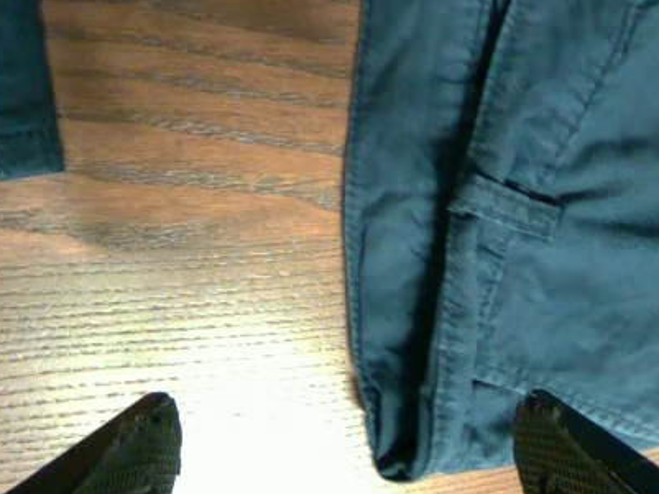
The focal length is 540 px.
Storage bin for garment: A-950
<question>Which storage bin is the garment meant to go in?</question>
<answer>A-950</answer>
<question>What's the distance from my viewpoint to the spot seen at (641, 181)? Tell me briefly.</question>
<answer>Close to 18.8cm.</answer>
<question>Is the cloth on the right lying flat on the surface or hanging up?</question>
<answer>Lying flat</answer>
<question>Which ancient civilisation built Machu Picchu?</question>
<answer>The Inca</answer>
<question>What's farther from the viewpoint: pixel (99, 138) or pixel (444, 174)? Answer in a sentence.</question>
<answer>Pixel (444, 174) is further.</answer>
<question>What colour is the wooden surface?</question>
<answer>The wooden surface is brown.</answer>
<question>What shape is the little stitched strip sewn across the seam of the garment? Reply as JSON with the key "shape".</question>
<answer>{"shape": "rectangular"}</answer>
